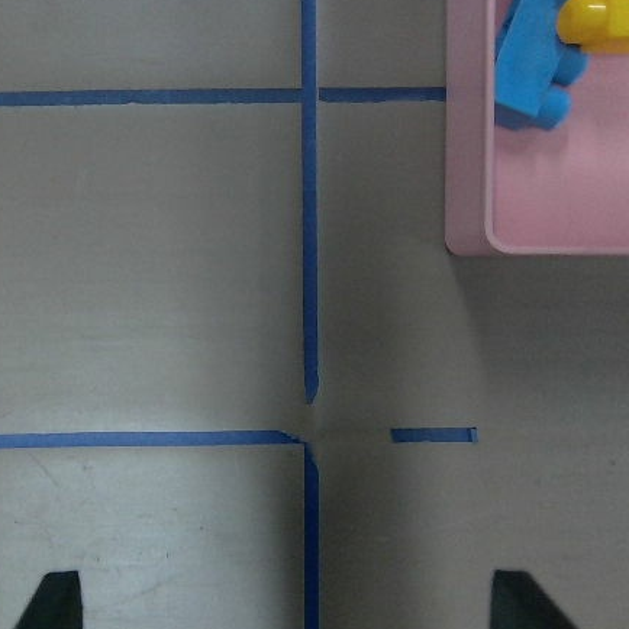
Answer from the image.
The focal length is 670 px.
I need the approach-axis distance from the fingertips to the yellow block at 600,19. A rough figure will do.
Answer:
Approximately 27 cm.
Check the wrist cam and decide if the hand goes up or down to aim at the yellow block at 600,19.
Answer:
Up.
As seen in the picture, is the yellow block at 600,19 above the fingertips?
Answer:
Yes.
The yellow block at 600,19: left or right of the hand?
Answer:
Right.
